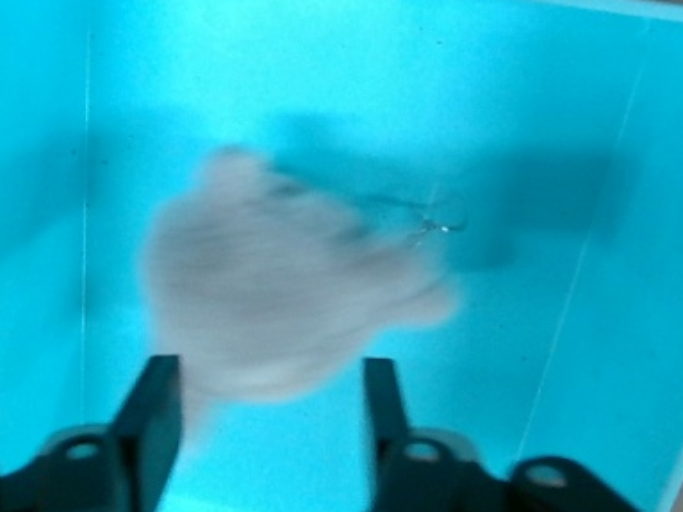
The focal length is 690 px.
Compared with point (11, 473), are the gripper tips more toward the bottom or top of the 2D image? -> top
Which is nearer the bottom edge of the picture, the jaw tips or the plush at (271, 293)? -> the jaw tips
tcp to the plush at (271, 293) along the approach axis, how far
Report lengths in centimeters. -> 9.8 centimeters
